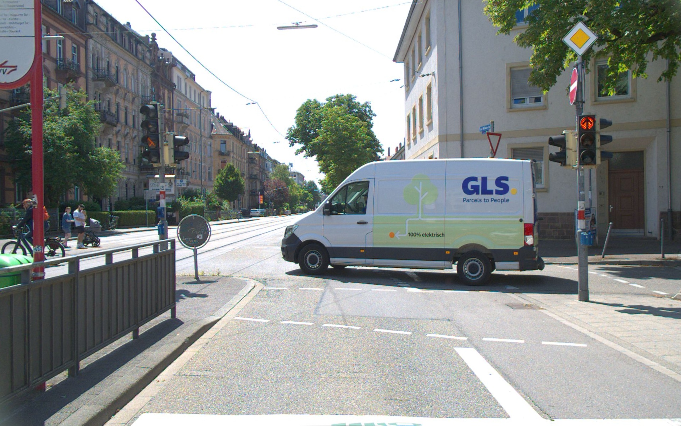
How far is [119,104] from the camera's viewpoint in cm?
5757

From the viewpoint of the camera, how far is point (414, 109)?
103ft

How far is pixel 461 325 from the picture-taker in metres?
7.96

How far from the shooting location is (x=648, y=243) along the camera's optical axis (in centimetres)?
1919

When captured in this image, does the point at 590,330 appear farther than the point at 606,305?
No

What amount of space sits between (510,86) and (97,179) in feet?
87.2

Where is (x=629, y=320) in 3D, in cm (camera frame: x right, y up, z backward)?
(395, -147, -797)

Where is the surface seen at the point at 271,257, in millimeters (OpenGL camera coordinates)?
(-2334, -1440, -17907)

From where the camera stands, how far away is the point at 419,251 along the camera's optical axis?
12.3 meters

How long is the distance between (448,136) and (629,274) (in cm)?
1141

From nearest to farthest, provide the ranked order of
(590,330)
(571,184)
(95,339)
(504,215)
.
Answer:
(95,339) < (590,330) < (504,215) < (571,184)

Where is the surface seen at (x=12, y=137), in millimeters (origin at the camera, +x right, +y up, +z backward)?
(-20877, 4278, -35906)

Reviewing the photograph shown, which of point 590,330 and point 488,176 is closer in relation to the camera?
point 590,330

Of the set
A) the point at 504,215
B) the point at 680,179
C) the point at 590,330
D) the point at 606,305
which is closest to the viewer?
the point at 590,330

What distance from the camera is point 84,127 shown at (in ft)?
119

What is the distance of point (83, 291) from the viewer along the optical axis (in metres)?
4.93

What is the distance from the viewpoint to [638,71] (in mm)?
17331

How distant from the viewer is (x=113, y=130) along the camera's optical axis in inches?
2091

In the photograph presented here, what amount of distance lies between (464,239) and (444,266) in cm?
68

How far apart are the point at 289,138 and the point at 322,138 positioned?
344 inches

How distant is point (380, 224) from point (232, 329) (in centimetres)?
588

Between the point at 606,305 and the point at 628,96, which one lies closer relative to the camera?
the point at 606,305

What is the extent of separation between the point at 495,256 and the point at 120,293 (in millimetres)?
8013
